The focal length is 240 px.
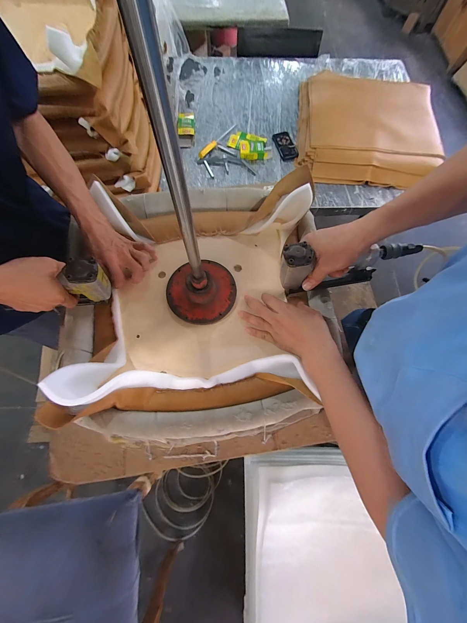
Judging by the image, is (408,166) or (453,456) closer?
(453,456)

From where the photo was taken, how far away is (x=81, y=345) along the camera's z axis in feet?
1.51

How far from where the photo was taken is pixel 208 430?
0.41 metres

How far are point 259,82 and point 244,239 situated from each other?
1273 mm

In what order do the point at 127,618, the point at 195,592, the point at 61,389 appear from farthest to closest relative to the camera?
the point at 195,592 > the point at 127,618 > the point at 61,389

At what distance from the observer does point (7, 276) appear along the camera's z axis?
33.3 cm

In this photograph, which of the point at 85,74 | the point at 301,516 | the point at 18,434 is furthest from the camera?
the point at 18,434

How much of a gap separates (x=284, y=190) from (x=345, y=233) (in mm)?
233

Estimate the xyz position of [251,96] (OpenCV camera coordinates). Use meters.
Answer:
(0.090, -1.100, 1.223)

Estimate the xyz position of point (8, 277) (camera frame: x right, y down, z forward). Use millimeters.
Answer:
(-315, -47, 334)

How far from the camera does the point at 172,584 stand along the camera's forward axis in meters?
1.17

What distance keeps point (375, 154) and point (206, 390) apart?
4.021ft

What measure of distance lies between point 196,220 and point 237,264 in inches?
5.97

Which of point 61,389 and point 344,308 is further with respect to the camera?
point 344,308

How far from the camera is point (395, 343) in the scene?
0.28 m

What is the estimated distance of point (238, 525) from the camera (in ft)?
4.25

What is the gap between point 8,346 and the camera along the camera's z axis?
2.057 feet

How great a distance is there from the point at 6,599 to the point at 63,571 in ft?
0.37

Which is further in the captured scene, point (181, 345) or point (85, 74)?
point (85, 74)

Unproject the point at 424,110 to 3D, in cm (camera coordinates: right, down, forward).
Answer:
(89.5, -93.9, 111.7)

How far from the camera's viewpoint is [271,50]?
1.36 metres

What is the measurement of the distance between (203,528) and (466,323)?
157.8 cm

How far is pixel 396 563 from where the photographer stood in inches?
8.94
